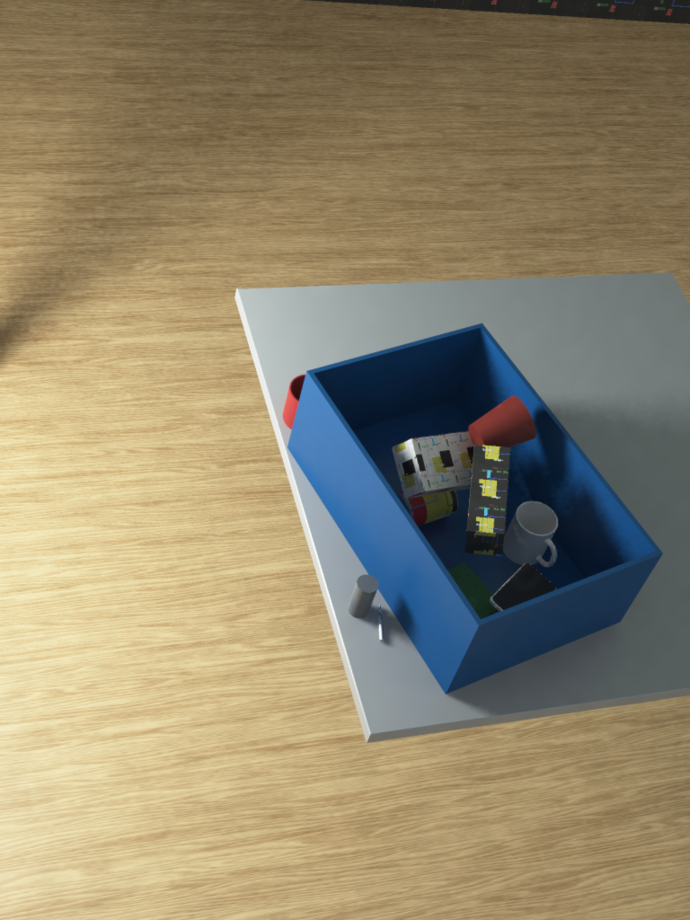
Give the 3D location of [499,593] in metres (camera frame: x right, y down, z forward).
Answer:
(0.280, 0.243, 2.515)

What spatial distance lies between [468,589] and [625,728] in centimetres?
107.9

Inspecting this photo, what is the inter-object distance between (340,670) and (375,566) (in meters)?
0.900

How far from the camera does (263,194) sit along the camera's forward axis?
4.464 meters

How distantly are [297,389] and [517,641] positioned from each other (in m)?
0.702

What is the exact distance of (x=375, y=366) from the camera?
263.9cm

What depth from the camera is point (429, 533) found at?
8.675 ft

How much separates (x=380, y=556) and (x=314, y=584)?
3.403 feet

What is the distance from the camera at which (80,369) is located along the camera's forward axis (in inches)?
150.60

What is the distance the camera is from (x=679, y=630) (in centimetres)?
261.6

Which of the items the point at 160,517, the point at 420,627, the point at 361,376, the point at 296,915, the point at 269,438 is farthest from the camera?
the point at 269,438

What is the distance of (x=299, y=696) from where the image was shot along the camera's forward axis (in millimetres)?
3295

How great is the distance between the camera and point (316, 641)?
11.166 feet

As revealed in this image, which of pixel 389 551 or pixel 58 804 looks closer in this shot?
pixel 389 551

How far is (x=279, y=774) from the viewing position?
10.349 ft

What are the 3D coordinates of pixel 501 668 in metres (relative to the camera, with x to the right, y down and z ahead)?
(0.280, 0.373, 2.468)
